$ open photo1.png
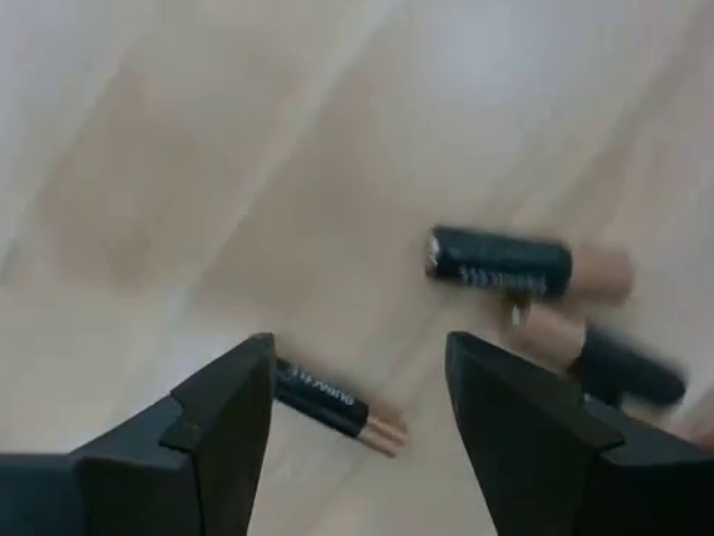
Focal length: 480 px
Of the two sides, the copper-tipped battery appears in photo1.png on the right.
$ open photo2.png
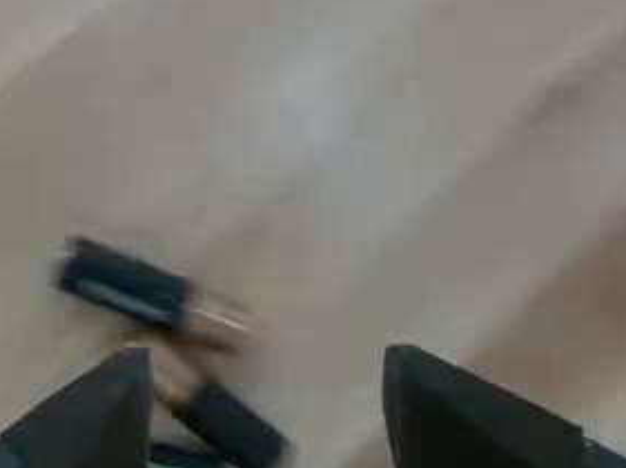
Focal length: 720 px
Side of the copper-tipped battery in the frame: left.
